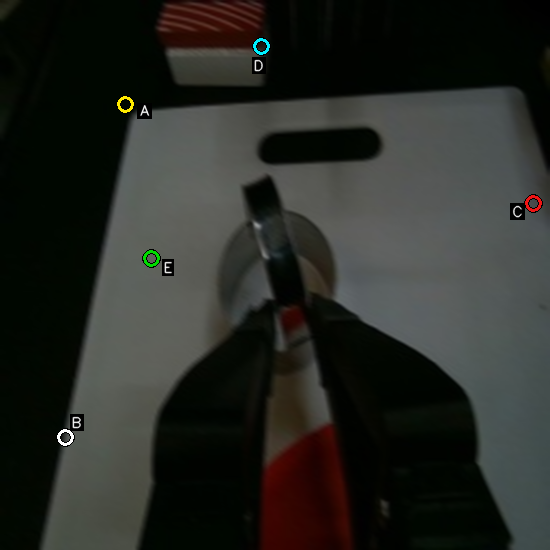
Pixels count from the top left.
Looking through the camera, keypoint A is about 0.269 m away.
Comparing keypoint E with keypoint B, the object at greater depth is keypoint E.
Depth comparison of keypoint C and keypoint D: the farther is keypoint D.
